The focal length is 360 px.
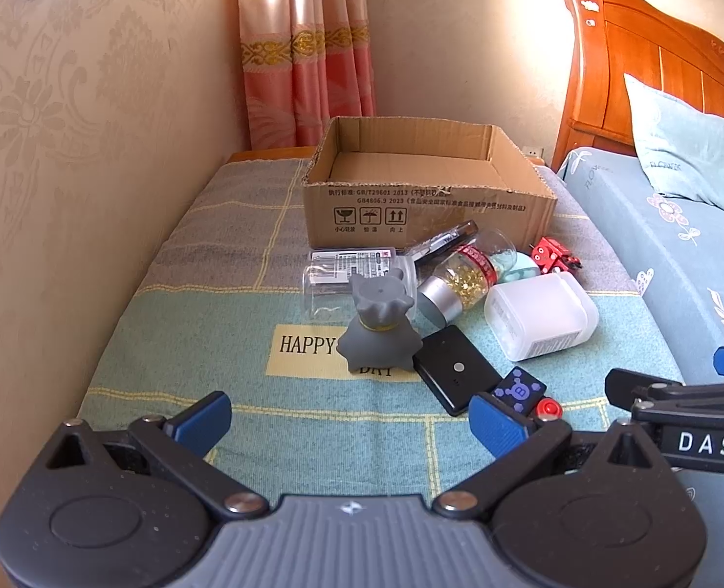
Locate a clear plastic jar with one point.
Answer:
[350,279]

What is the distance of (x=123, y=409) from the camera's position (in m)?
0.240

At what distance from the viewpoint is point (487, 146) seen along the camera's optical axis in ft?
1.709

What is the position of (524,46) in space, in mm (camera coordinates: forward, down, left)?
(938, -849, -557)

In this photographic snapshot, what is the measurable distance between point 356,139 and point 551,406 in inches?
18.11

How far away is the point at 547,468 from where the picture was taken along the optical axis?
0.074 meters

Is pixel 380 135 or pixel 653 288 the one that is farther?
pixel 653 288

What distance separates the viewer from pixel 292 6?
490mm

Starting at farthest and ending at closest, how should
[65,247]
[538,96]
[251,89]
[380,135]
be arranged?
[538,96] > [251,89] > [380,135] > [65,247]

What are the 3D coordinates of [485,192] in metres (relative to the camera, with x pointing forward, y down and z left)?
(0.317, -0.095, -0.115)

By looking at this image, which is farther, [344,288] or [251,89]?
[251,89]

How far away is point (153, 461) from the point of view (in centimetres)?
7.0

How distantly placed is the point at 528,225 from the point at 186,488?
14.26 inches

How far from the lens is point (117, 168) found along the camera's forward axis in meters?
0.309

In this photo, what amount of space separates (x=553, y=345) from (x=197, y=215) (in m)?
0.429

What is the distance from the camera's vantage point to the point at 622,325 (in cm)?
30.0

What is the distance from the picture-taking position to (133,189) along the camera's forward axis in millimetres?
344

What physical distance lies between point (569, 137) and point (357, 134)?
87.2 centimetres
